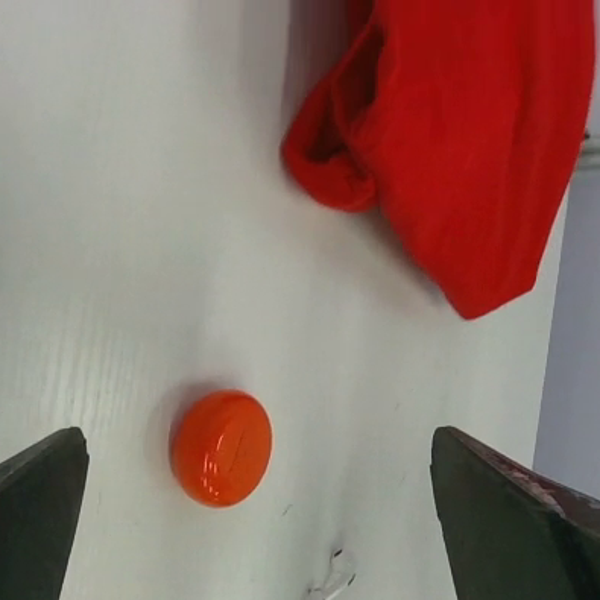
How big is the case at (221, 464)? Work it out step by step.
Real size ≈ 4.6 cm
Edge pixels: (221, 391), (221, 506)
Size in the image = 506 − 391 = 115 px
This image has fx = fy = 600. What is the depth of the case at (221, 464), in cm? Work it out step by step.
Depth = focal length × real size / size in the image = 600 × 4.6 / 115 = 24.0 cm
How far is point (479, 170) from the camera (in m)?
0.302
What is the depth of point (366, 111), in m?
0.229
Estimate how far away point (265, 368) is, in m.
0.280
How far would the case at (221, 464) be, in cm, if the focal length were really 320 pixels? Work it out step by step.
Depth = focal length × real size / size in the image = 320 × 4.6 / 115 = 12.8 cm
